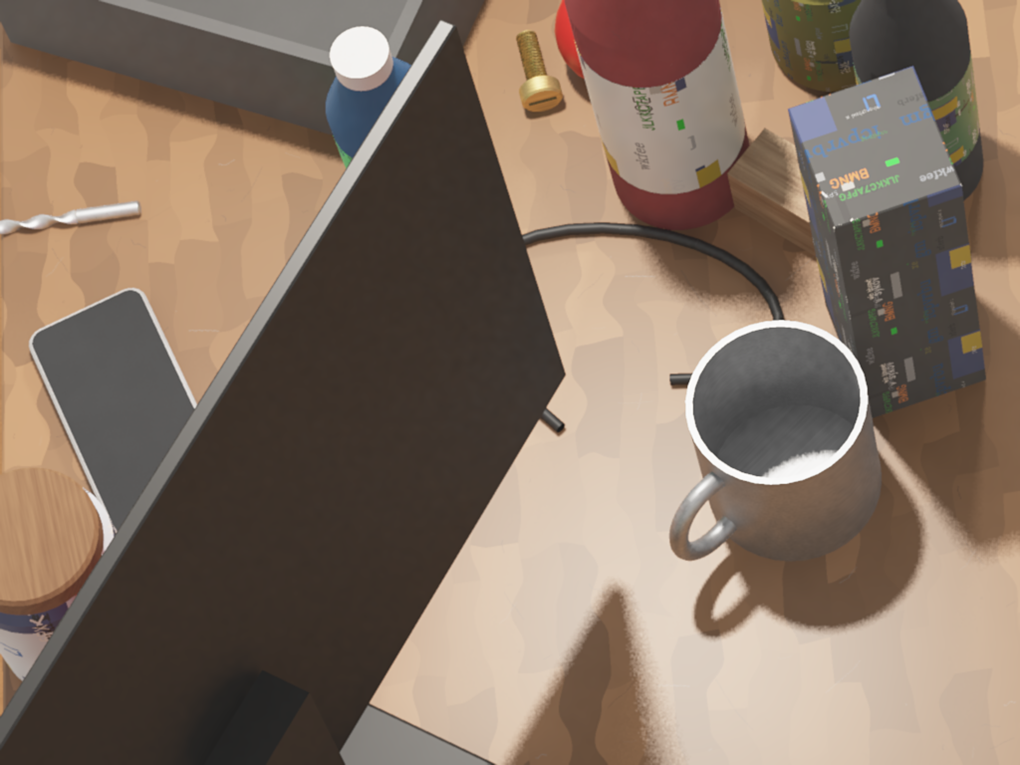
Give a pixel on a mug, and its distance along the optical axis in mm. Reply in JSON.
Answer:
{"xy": [779, 445], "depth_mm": 2266}

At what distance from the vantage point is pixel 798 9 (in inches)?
89.95

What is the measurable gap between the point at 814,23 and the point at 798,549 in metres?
0.281

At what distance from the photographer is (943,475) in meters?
2.249

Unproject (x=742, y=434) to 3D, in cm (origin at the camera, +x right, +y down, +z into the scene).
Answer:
(12.1, 2.7, 227.2)

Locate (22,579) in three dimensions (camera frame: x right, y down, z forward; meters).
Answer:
(-0.242, 0.098, 2.172)

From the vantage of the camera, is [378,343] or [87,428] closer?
[378,343]

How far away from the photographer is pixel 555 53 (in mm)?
2399

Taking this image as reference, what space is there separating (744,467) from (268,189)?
319 mm

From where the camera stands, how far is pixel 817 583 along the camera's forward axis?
223.3 centimetres

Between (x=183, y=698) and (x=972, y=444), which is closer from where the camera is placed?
(x=183, y=698)

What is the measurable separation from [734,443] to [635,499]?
59mm

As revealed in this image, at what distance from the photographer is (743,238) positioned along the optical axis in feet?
7.641

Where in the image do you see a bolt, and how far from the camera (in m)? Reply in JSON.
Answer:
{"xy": [537, 80], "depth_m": 2.366}

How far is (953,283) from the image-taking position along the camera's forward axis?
216.8cm

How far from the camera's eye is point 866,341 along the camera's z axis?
219.4 centimetres

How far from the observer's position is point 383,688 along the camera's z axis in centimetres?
224.3

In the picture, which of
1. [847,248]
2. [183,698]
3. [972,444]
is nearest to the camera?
[183,698]

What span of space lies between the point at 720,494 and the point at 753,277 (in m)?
0.158
